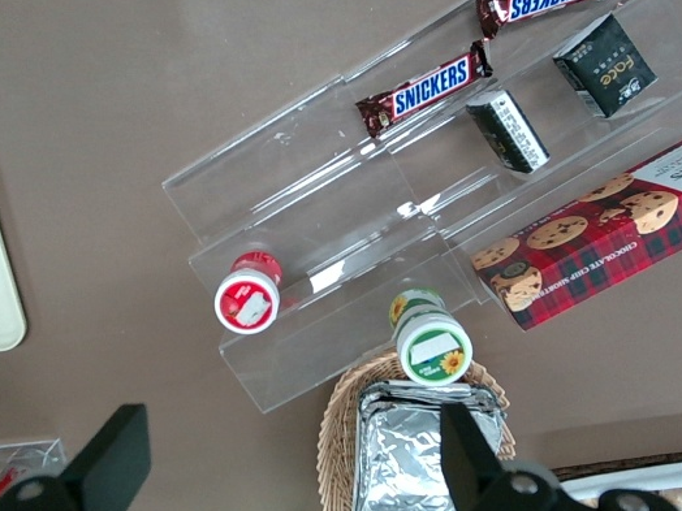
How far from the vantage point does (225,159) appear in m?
0.554

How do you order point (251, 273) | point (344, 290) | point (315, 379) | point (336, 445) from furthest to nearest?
point (336, 445) → point (344, 290) → point (315, 379) → point (251, 273)

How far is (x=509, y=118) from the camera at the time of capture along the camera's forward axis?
0.429 metres

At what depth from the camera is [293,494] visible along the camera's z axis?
0.687 metres

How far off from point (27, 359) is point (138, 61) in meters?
0.378

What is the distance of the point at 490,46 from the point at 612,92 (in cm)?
13.9

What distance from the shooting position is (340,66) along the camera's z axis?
0.538 metres

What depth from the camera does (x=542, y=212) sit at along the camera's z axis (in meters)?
0.581

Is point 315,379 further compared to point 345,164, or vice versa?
point 345,164

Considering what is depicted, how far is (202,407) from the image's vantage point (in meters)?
0.646

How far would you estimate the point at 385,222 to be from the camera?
1.906 ft

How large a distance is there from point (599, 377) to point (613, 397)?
0.034m

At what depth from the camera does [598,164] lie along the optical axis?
1.878 ft

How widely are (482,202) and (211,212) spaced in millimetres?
303

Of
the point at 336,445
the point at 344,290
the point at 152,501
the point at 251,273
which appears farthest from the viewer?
the point at 152,501

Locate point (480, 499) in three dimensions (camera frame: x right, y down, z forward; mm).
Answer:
(27, 47, 102)

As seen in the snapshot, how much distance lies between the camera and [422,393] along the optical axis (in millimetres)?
571

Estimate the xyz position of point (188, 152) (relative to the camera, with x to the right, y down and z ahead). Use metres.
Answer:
(-0.167, -0.112, 0.555)

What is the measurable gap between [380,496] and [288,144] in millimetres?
397

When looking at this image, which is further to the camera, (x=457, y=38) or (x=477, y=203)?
(x=477, y=203)

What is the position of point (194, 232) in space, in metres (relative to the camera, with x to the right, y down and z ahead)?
(-0.164, -0.026, 0.576)

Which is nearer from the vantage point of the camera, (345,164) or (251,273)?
(251,273)

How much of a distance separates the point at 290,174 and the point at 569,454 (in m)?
0.502
